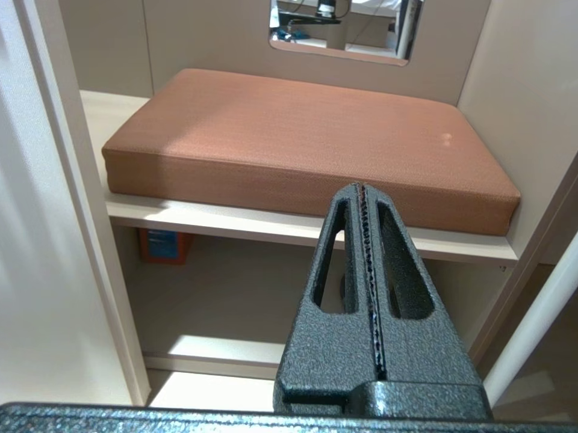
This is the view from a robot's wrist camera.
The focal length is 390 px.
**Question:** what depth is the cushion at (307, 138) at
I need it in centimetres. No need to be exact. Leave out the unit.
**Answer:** 70

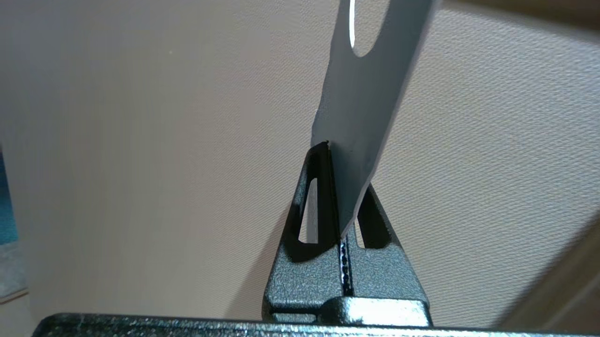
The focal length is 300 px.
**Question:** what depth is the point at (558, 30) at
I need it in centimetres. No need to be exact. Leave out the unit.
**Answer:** 10

